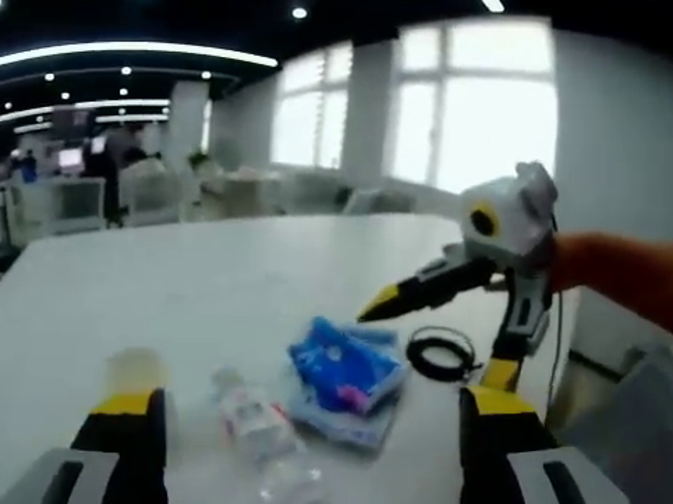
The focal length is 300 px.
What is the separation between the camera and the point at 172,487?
0.162 meters

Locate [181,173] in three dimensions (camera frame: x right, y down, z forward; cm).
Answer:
(-119.7, -63.5, 204.0)

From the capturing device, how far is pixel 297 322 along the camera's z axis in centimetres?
47.4

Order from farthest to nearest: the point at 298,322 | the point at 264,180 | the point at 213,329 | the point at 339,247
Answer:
the point at 264,180
the point at 339,247
the point at 298,322
the point at 213,329

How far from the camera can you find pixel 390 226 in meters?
1.413

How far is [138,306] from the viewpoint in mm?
426

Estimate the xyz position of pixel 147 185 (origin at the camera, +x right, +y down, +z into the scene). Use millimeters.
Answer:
(-1386, -512, 1828)

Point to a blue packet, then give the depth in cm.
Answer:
(343, 372), 32.1 cm

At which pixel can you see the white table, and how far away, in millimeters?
(62,302), 370 millimeters

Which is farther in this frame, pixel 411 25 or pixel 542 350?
pixel 411 25

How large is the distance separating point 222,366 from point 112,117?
6.232 meters

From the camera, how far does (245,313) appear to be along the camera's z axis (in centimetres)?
47.7

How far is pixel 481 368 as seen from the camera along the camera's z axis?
1.279ft

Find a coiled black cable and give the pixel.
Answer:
(454, 344)

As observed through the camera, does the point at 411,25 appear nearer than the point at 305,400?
No

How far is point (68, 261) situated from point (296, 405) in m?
0.721

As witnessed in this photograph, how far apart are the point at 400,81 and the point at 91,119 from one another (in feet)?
10.873

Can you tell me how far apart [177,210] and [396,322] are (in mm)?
2112

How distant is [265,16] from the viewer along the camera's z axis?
291.7cm

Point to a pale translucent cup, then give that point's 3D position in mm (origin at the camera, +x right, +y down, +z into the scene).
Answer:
(135, 365), at (-182, 103, 210)

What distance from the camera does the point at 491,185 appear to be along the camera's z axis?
211mm
